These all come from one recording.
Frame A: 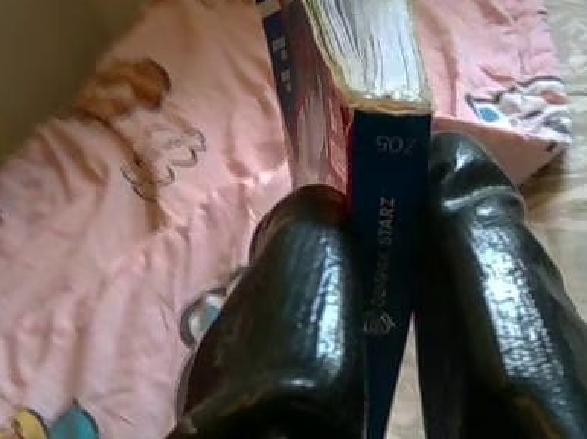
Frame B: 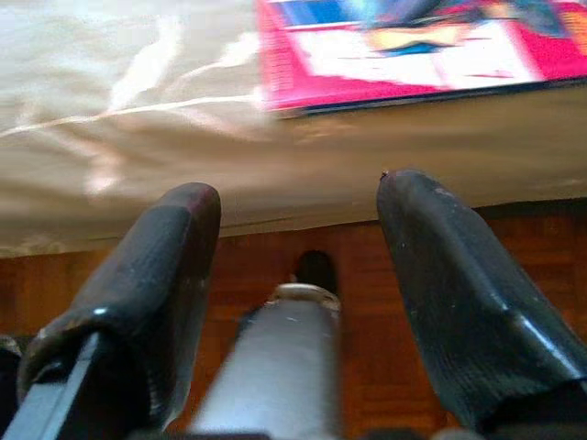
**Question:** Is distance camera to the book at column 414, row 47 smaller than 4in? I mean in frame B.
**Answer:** no

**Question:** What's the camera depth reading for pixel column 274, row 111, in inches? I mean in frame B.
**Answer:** 9

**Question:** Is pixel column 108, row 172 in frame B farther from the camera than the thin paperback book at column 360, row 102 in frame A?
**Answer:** yes

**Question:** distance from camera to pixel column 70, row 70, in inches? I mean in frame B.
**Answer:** 9

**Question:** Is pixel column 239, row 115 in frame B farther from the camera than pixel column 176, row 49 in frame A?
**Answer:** no

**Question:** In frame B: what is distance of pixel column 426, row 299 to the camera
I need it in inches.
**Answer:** 3

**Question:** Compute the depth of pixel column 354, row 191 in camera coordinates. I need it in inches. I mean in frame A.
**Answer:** 3

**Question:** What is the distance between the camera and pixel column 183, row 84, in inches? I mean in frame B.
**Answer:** 9

